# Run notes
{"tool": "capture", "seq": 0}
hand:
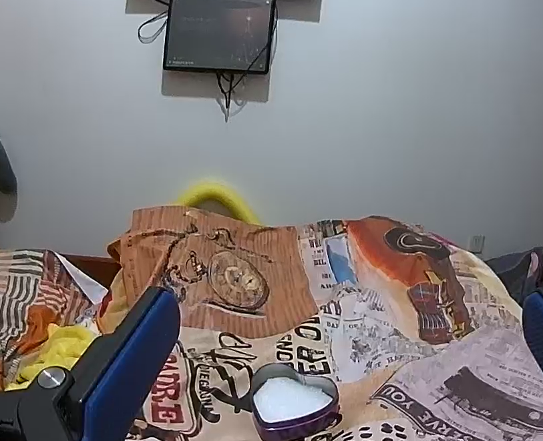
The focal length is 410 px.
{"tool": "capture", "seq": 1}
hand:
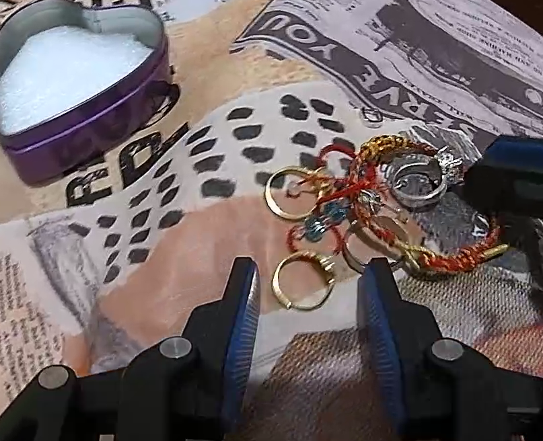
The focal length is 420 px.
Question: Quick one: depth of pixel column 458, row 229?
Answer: 0.14m.

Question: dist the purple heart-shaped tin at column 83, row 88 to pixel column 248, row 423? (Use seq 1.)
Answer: 0.16m.

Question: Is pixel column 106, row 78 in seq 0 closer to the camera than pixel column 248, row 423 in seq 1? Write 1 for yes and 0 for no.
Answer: 0

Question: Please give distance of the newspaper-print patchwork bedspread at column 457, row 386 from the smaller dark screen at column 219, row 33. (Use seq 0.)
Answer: 1.33m.

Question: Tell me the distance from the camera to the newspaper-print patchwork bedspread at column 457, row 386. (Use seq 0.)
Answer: 0.43m.

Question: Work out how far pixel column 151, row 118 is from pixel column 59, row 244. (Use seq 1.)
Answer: 0.08m.

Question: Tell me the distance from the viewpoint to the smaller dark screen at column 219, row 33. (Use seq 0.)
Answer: 1.36m.

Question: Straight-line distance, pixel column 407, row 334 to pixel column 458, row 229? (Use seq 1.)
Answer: 0.07m.

